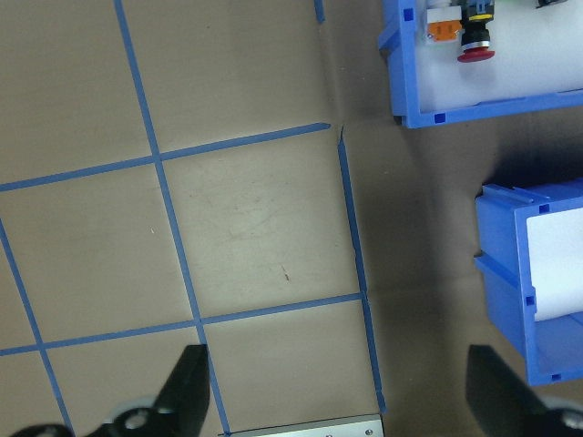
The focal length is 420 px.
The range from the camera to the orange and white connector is 45.1 cm.
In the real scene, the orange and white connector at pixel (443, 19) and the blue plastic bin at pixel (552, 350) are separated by 39.8 cm, point to point.
